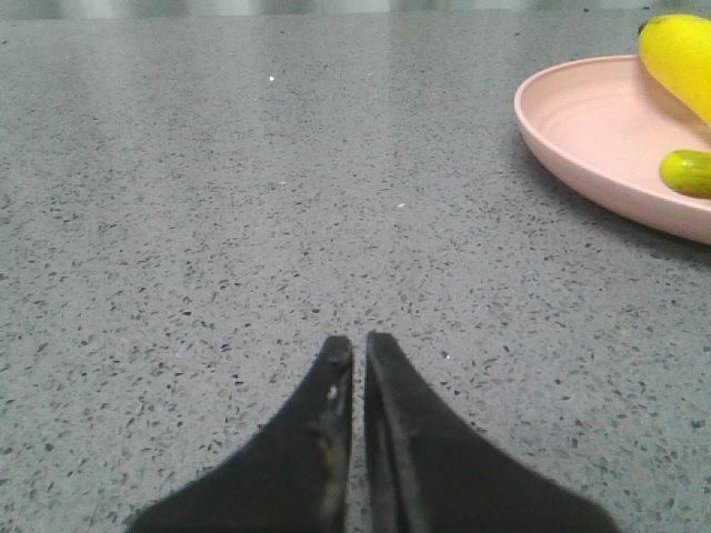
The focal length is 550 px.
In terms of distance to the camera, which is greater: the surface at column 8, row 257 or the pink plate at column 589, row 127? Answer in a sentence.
Out of the surface at column 8, row 257 and the pink plate at column 589, row 127, the one further from the camera is the pink plate at column 589, row 127.

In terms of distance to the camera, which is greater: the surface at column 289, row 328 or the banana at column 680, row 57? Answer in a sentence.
Out of the surface at column 289, row 328 and the banana at column 680, row 57, the one further from the camera is the banana at column 680, row 57.

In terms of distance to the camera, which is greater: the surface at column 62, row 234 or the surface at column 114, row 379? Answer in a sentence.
Out of the surface at column 62, row 234 and the surface at column 114, row 379, the one further from the camera is the surface at column 62, row 234.

